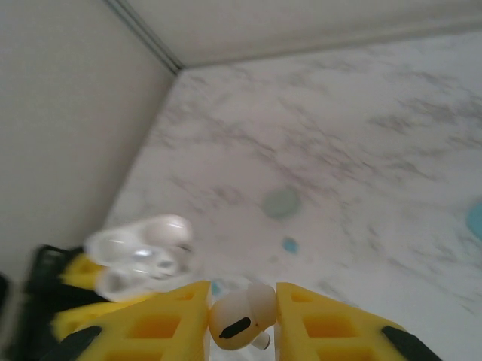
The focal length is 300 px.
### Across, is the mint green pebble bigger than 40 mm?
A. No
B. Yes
B

